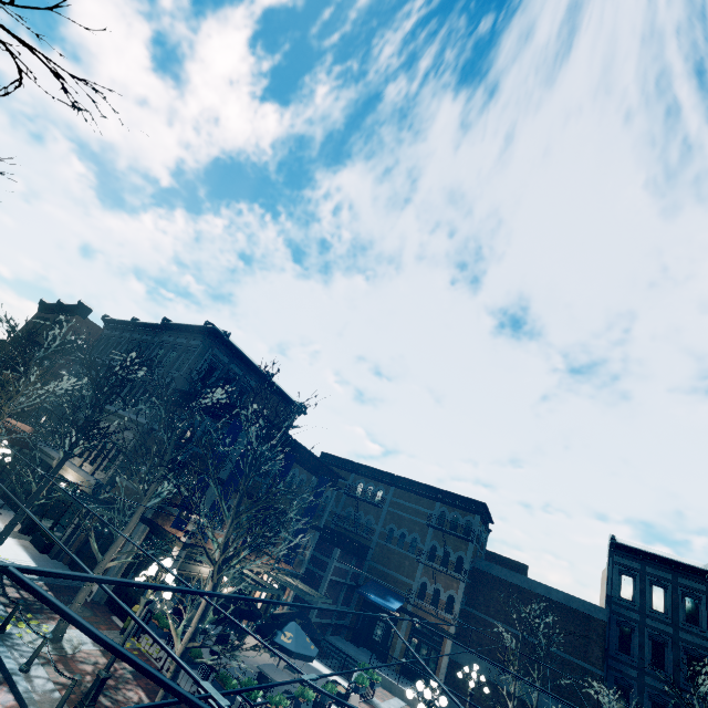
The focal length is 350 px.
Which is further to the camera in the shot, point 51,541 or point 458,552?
point 458,552

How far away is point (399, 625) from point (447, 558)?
546 cm

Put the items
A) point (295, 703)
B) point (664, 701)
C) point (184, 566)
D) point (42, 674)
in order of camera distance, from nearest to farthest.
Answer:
1. point (42, 674)
2. point (295, 703)
3. point (184, 566)
4. point (664, 701)

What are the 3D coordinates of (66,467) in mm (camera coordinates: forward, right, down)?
(20656, -16751, 6616)

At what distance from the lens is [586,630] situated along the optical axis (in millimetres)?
22422

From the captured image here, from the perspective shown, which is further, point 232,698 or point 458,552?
point 458,552

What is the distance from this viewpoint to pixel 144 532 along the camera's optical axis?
1644 cm

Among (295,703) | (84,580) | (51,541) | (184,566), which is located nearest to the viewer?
(84,580)

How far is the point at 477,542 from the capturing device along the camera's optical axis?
27.2 meters

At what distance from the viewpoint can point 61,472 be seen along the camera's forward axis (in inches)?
819

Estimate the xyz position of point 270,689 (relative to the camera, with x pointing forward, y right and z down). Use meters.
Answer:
(13.20, -3.12, 12.52)

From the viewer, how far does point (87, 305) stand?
114 ft

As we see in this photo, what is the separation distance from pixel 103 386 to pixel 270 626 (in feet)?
40.9

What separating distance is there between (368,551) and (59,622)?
812 inches

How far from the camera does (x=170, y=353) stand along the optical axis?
2420 cm

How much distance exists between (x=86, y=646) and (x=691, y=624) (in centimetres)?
3172

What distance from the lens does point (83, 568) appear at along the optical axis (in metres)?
3.31

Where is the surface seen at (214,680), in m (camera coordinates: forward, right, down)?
(11.29, -4.46, 10.42)

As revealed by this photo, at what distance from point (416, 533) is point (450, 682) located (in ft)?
29.3

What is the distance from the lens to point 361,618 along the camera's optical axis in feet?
84.3

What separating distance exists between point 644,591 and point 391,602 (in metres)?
16.5

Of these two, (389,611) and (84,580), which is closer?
(84,580)

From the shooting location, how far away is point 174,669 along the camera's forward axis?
8898mm
